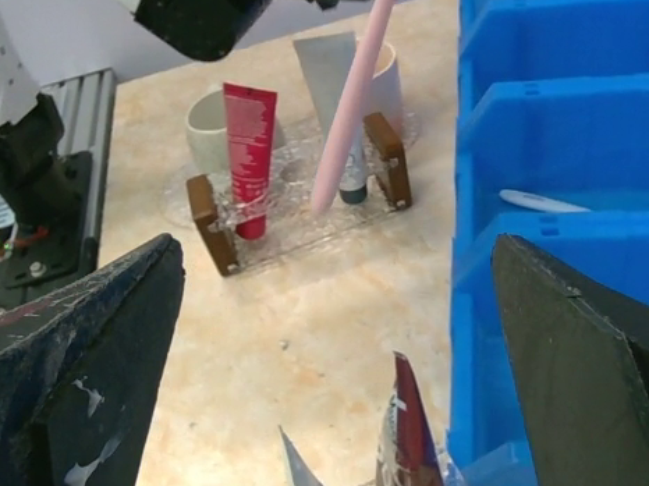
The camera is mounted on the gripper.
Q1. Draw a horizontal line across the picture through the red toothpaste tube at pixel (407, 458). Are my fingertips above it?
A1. Yes.

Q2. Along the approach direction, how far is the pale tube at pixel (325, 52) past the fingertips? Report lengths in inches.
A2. 11.6in.

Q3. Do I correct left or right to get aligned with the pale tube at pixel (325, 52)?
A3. Left.

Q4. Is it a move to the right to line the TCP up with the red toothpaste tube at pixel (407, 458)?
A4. Yes.

